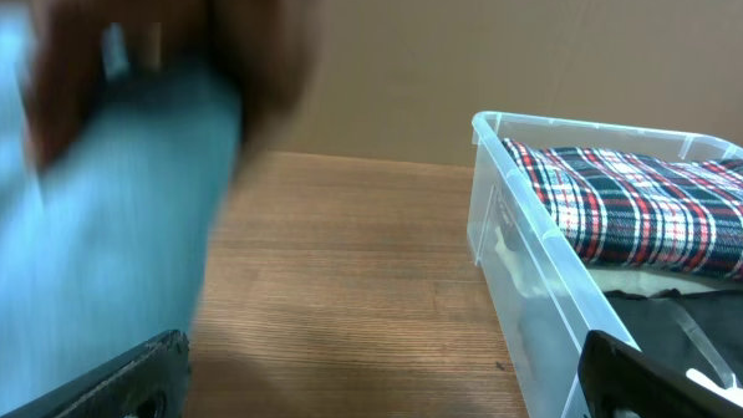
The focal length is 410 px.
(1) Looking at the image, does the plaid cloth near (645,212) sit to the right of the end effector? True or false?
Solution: True
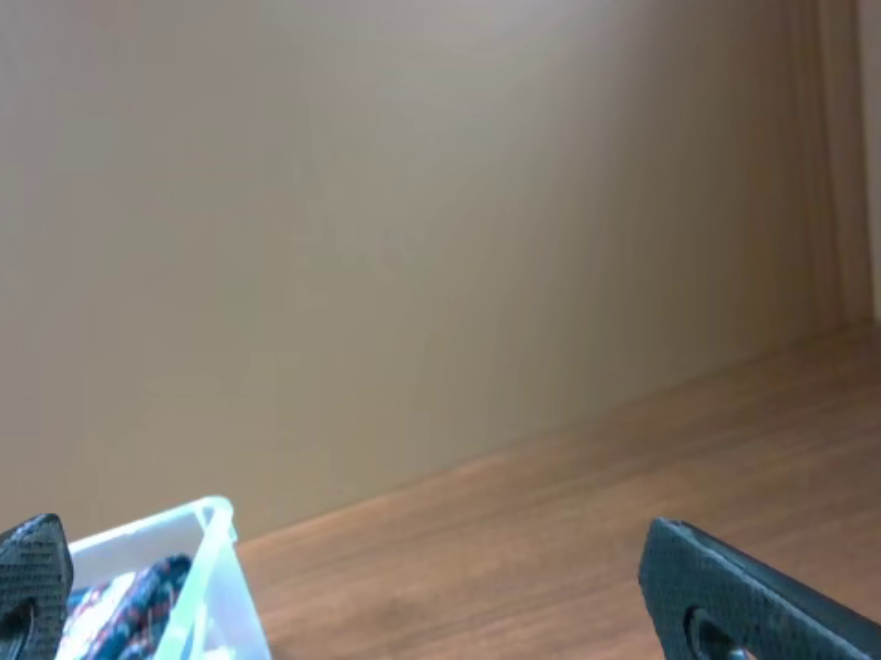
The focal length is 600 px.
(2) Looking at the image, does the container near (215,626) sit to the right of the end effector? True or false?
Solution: False
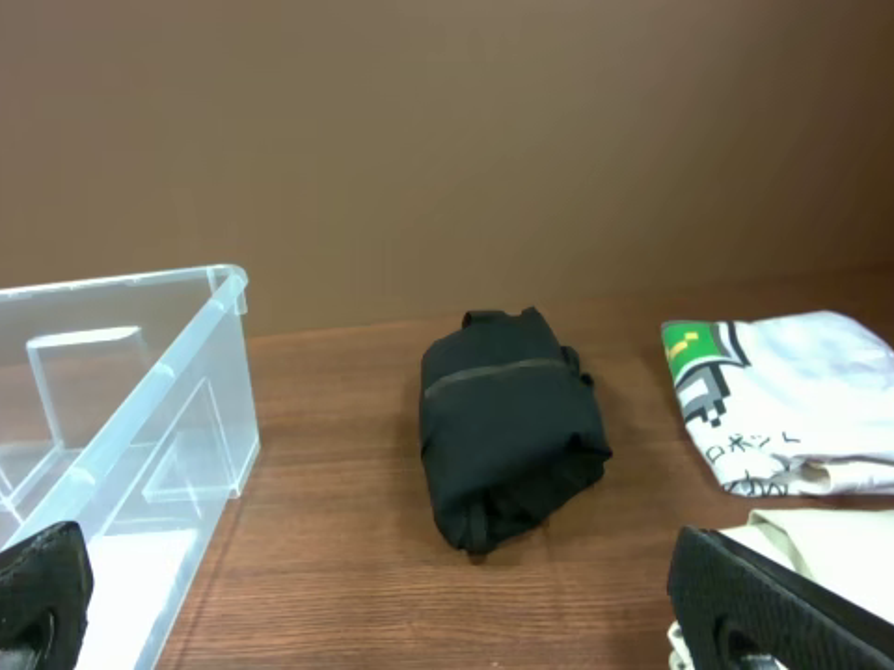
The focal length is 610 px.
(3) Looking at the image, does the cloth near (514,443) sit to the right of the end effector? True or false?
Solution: True
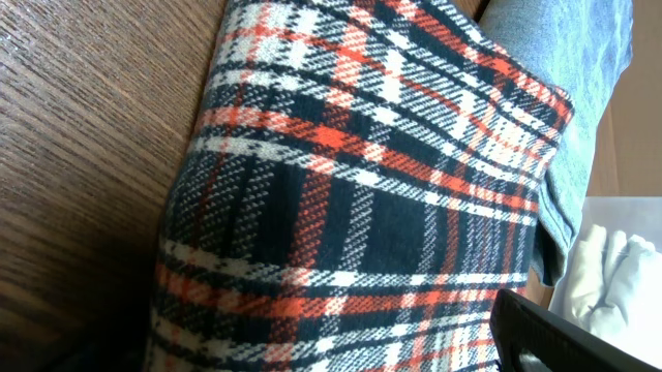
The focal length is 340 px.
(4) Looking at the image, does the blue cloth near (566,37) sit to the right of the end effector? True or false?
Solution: True
